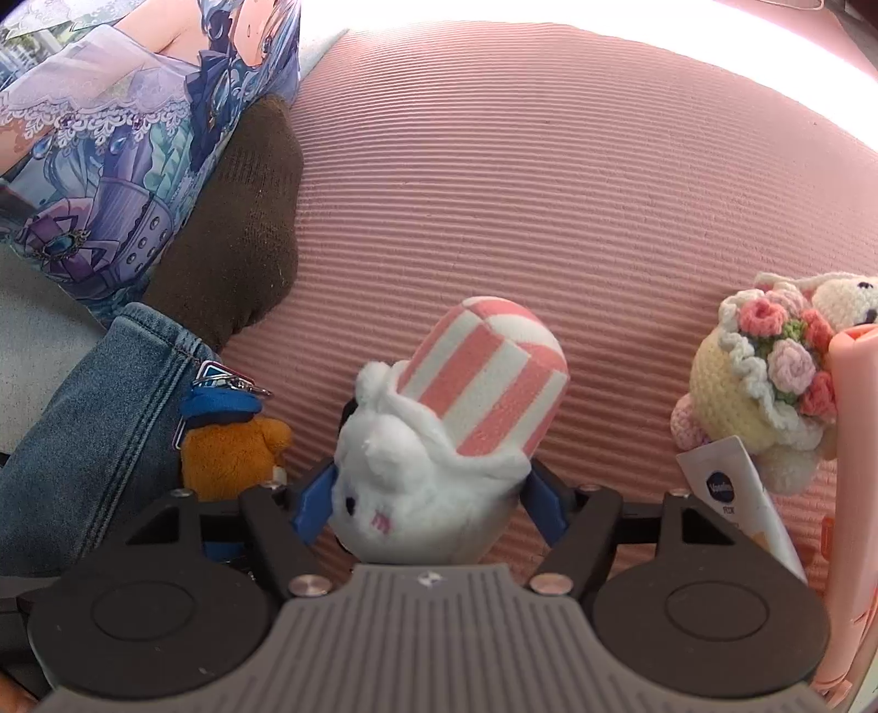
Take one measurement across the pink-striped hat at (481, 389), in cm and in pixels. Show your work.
Actual span ≈ 4.4 cm
Edge pixels: (441, 434), (543, 323)
Span in pixels = √((543 − 441)² + (434 − 323)²) = 151 px
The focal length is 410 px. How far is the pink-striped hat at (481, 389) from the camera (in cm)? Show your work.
Distance from the camera = focal length × actual span / span in pixels = 410 × 4.4 / 151 = 11.9 cm
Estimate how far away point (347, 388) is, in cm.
22.3
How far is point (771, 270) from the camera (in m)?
0.16
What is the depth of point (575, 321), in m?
0.19
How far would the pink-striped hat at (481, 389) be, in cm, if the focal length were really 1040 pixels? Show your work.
Distance from the camera = focal length × actual span / span in pixels = 1040 × 4.4 / 151 = 30.3 cm
